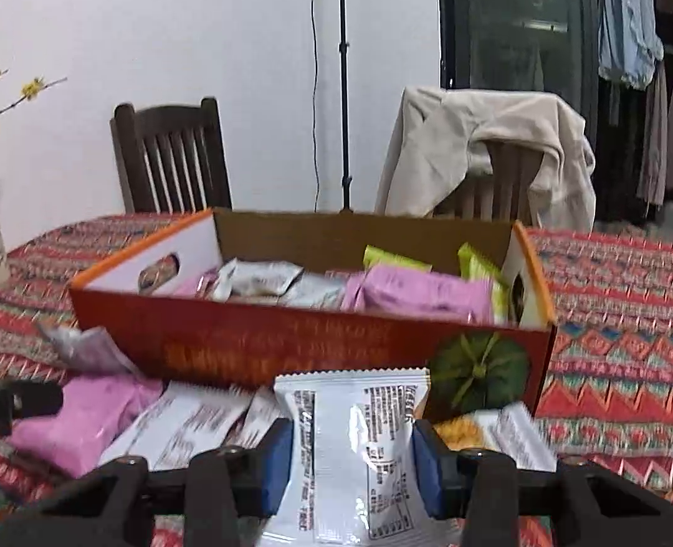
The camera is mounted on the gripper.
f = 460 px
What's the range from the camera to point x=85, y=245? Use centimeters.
Close to 66.3 centimeters.
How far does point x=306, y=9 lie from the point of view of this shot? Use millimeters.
Depth: 1729 millimeters.
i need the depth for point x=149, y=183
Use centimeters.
Approximately 97.5 centimeters.
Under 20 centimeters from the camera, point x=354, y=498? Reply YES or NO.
YES
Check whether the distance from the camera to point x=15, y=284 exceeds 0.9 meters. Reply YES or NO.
NO
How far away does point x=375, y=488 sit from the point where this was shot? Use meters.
0.118 meters, roughly.
